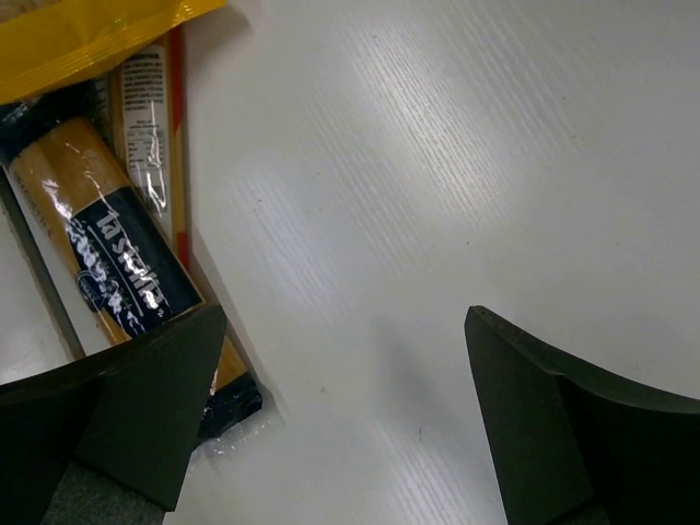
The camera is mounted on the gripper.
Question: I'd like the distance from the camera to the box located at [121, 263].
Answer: Depth: 30.4 cm.

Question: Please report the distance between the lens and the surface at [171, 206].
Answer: 32.2 cm, roughly.

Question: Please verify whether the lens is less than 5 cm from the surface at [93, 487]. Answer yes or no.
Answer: No.

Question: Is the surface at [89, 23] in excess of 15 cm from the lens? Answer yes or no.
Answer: Yes.

